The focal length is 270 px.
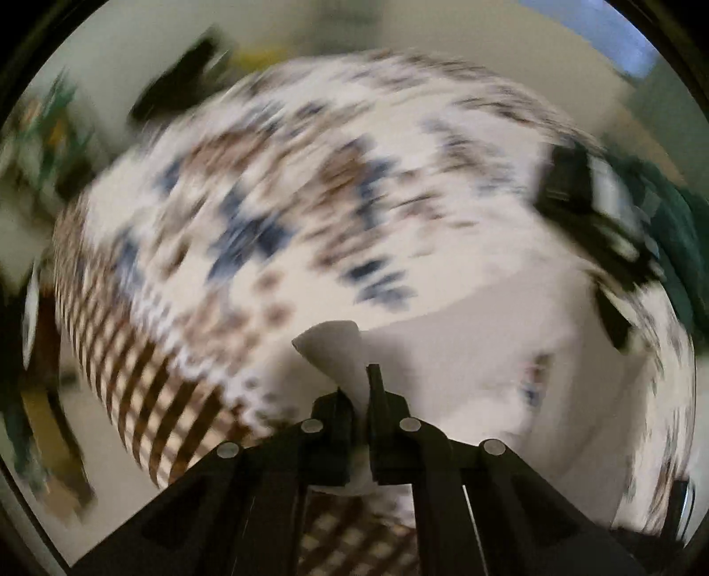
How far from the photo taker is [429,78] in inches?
19.87

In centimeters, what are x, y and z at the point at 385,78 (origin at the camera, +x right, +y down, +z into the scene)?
(6.8, -49.8, 45.4)

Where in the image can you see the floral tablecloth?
(275,213)

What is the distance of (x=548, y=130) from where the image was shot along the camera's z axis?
1.717ft

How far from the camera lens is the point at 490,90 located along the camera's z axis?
1.907 feet

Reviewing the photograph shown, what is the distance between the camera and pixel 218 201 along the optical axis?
0.988ft

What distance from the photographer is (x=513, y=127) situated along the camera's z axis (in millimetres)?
446

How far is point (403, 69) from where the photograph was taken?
1.683ft

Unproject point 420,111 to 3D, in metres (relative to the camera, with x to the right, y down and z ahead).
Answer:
(0.119, -0.344, 0.397)

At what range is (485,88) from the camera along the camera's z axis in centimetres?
57.7

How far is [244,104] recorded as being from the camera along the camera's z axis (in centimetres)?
37.5
